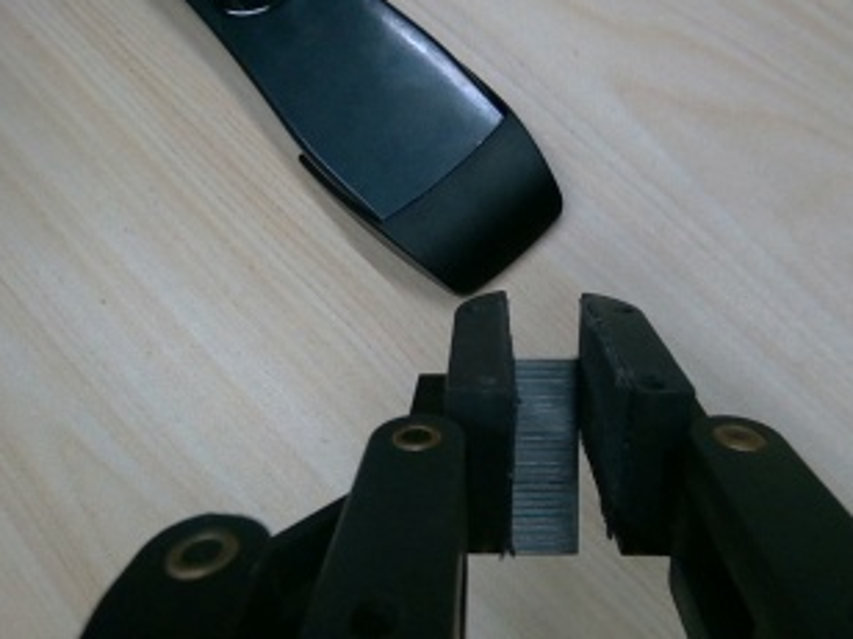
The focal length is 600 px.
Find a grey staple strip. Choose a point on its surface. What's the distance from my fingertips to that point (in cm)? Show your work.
Where the fingertips would meet: pixel (539, 341), depth ~ 11.2 cm
Grey staple strip: pixel (544, 455), depth ~ 8.9 cm
Forward = object depth - fingertip depth = 8.9 - 11.2 = -2.3 cm
Right of the fingertips ~ -0.1 cm
Down from the fingertips ~ 1.5 cm
Distance = sqrt(forward**2 + right**2 + down**2) = sqrt((-2.3)**2 + (-0.1)**2 + 1.5**2) = 2.7 cm
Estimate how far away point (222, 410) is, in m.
0.159
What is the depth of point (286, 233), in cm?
16.9
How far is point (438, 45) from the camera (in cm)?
16.3
